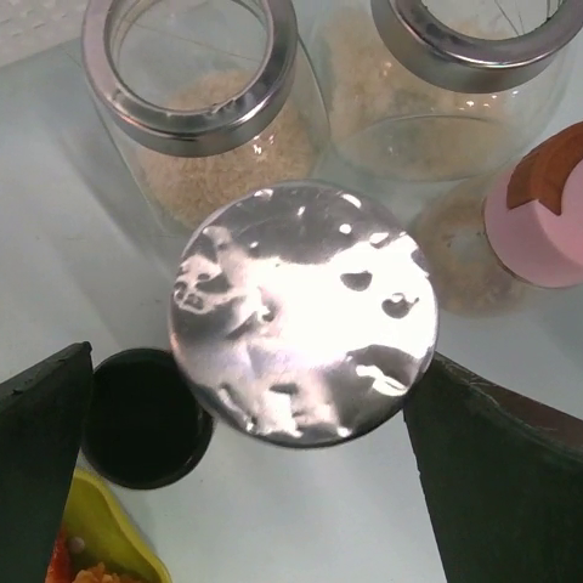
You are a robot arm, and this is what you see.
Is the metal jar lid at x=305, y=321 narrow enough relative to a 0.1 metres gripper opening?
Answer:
yes
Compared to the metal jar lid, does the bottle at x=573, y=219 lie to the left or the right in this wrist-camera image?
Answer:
right
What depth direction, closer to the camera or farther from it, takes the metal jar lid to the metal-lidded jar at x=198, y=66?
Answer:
farther
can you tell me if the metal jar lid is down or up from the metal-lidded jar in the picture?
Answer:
down
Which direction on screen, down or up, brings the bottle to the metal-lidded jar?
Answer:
up
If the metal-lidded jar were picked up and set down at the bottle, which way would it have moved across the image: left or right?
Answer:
right
